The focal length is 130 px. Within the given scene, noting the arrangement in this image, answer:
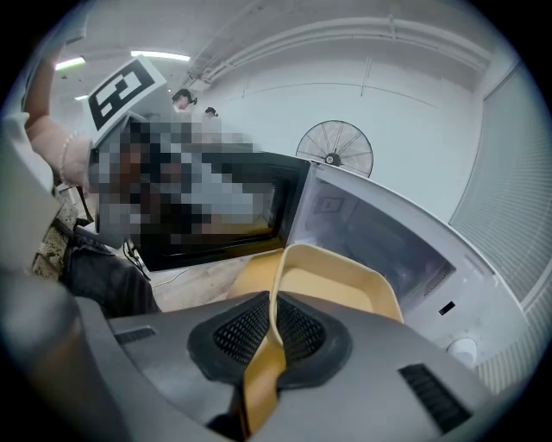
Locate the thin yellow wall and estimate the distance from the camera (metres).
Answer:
[278,298], 0.103 metres

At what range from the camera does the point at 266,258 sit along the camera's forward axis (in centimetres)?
34.1

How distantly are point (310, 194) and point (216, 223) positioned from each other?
8.25 inches

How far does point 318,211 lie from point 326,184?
0.10 meters

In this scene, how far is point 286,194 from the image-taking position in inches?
10.80

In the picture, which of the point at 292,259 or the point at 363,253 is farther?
the point at 363,253

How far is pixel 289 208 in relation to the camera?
294 mm

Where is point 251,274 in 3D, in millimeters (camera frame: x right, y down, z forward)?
(-58, 117, 293)

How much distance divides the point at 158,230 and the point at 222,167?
16.3 centimetres

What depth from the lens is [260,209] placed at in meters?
0.28

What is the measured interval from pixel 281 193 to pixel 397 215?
20.8 cm

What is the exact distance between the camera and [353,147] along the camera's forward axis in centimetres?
97.8

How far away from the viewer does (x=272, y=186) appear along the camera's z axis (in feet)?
0.83

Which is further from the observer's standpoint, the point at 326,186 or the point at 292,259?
the point at 326,186

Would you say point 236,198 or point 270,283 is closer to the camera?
point 236,198

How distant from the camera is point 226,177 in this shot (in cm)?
20.1

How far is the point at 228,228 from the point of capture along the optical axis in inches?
10.69

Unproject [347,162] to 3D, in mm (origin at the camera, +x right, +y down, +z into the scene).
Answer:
(663, -578, 1063)
